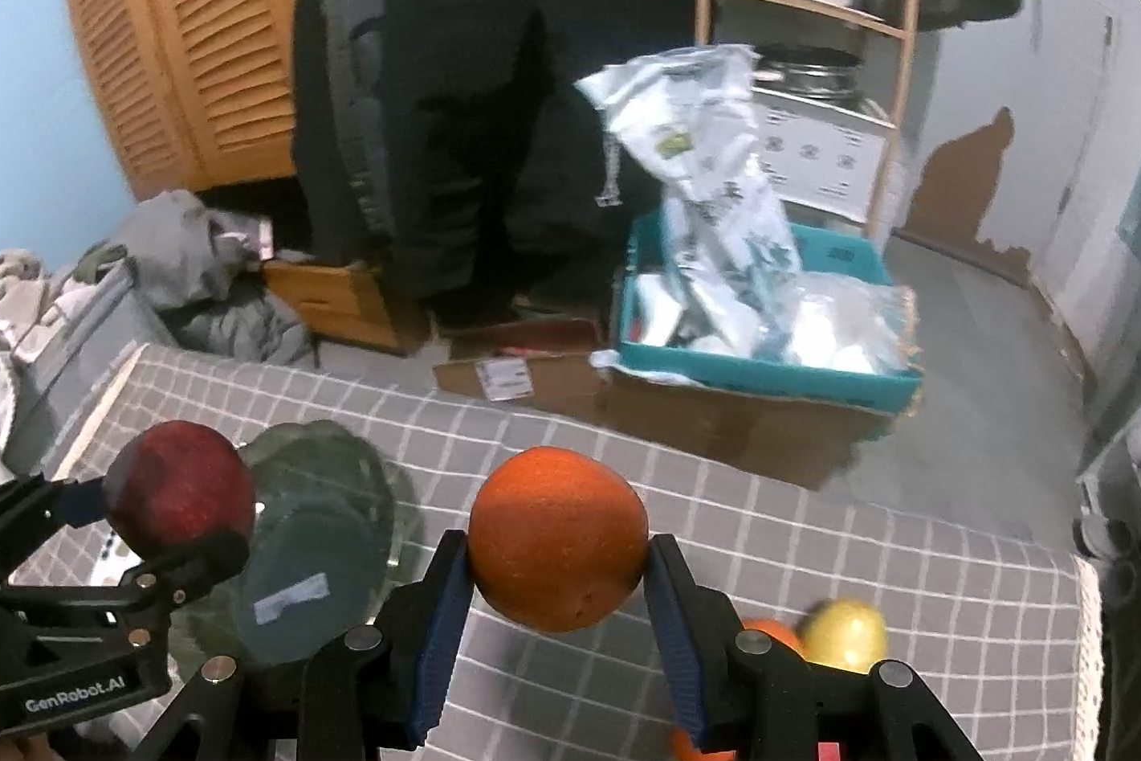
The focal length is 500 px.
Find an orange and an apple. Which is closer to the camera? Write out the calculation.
Orange: pixel (559, 525), depth ≈ 10.2 cm
Apple: pixel (175, 485), depth ≈ 13.5 cm
Comparison: 10.2 < 13.5
Closer: orange
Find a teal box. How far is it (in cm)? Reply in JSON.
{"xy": [826, 253], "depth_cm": 60.2}
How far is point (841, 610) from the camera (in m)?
0.26
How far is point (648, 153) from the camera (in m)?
0.42
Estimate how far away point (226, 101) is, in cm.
56.7
